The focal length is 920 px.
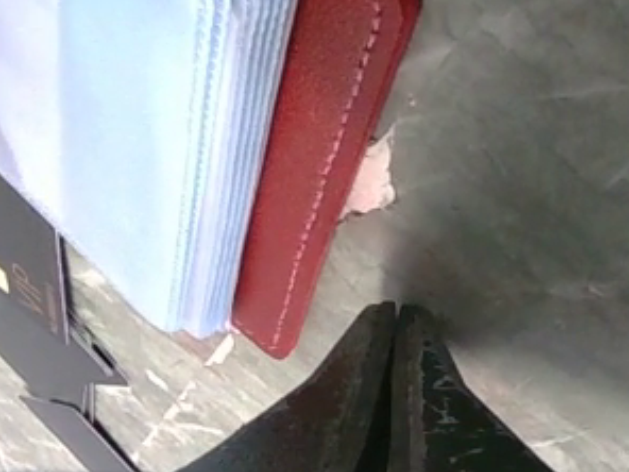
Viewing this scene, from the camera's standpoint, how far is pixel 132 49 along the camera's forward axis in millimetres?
125

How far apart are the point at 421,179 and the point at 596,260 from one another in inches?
1.06

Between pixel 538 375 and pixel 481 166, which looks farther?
pixel 538 375

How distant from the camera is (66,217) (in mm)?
179

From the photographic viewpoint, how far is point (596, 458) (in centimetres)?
14.2

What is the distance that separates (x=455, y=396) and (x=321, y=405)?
0.015 metres

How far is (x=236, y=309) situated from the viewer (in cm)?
17.3

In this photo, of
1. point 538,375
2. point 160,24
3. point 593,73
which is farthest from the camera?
point 538,375

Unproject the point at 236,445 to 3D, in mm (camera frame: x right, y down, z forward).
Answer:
(-7, 20, 91)

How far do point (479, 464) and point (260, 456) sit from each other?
20 millimetres

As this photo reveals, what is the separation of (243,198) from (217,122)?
0.021m

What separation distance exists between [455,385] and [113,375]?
18.9cm

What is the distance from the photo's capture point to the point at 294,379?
0.198 meters

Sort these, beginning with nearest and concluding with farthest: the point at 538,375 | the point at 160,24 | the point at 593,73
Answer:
1. the point at 593,73
2. the point at 160,24
3. the point at 538,375

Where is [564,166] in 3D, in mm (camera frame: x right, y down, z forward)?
(30, -8, 107)

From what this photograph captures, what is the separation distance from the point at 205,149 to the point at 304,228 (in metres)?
0.022

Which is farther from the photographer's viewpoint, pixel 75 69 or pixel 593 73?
pixel 75 69

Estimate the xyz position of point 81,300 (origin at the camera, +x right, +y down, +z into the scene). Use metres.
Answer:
(-0.061, 0.017, 0.255)

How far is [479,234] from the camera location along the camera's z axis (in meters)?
0.126

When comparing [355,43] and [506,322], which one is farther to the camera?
[506,322]

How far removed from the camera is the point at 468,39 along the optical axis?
4.09 inches

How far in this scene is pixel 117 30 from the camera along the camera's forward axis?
12.5 cm

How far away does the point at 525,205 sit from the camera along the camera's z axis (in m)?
0.115
